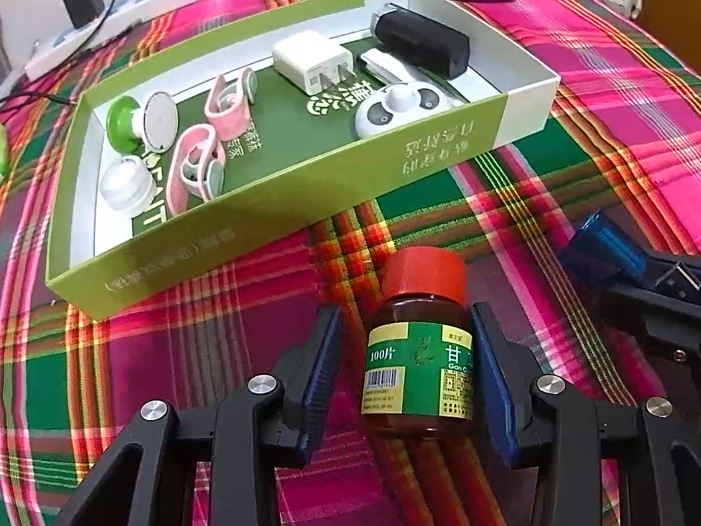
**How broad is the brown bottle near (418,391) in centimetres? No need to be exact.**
3 cm

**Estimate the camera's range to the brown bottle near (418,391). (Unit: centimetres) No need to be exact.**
9 cm

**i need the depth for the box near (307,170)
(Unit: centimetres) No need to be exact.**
12 cm

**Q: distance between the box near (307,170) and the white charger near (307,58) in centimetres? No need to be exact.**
10 cm

